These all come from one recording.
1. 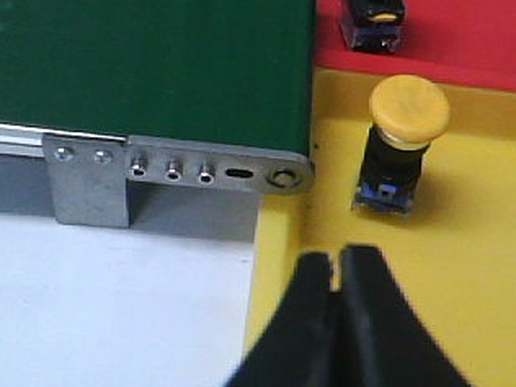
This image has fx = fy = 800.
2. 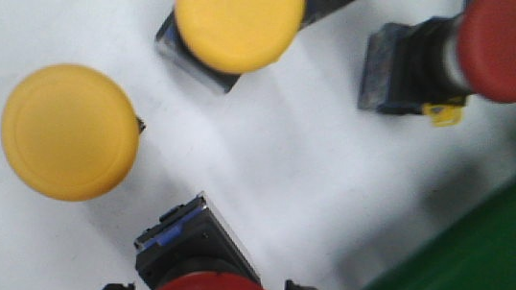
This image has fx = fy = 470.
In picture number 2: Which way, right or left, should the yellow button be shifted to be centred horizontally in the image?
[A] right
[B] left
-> [A]
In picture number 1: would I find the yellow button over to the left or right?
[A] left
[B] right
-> [B]
